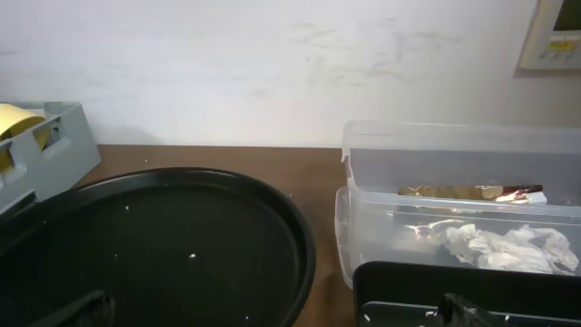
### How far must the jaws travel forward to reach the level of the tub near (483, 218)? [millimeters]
157

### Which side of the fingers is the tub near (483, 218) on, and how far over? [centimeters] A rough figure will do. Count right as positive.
+16

